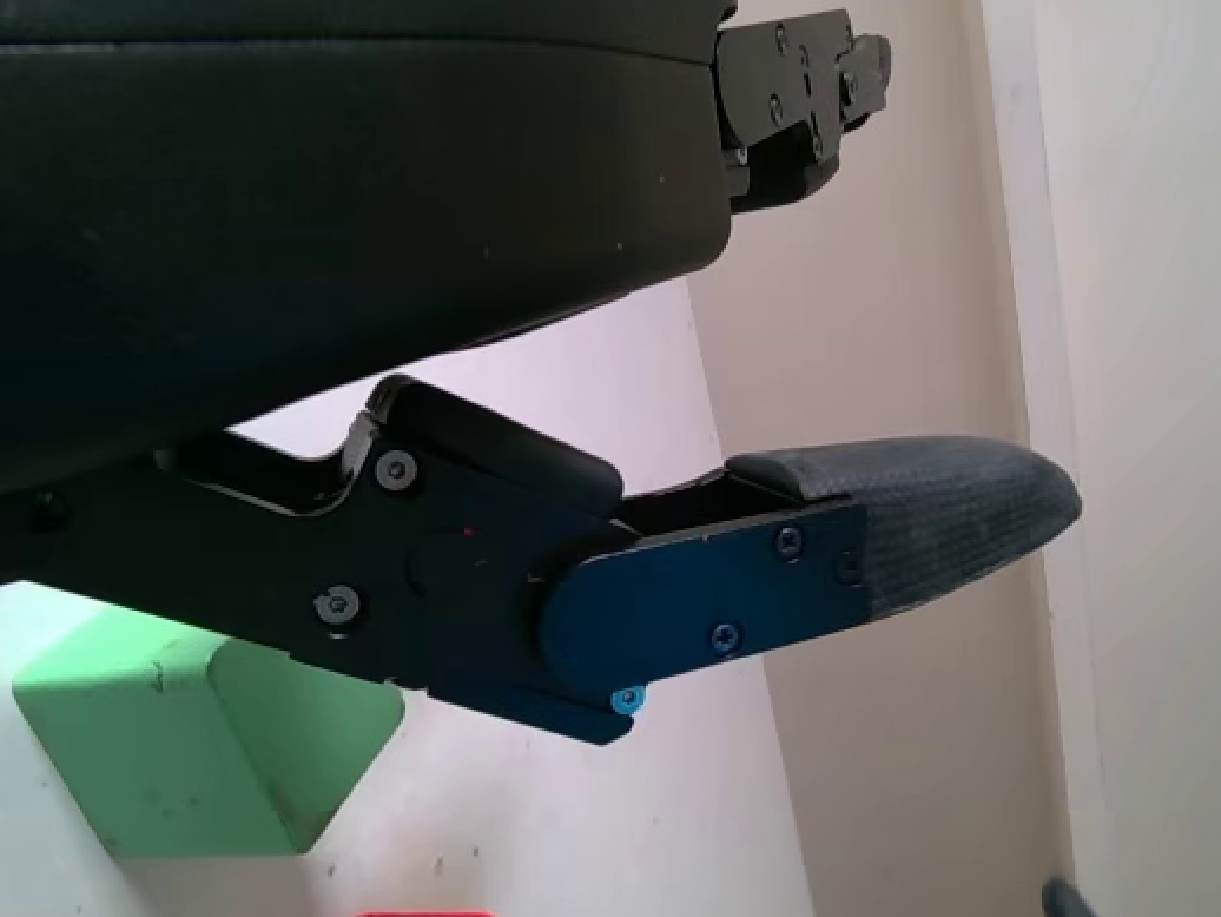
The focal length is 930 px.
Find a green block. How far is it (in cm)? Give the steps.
Location: (194, 720)
Endpoints: (17, 703), (347, 794)
Apparent span = √((347 − 17)² + (794 − 703)²) = 342 px
Real span ≈ 6.4 cm
Distance from the camera = focal length × real span ÷ apparent span = 930 × 6.4 ÷ 342 = 17.4 cm
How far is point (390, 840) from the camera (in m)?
0.28
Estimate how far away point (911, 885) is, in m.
0.76
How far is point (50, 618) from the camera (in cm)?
18.3
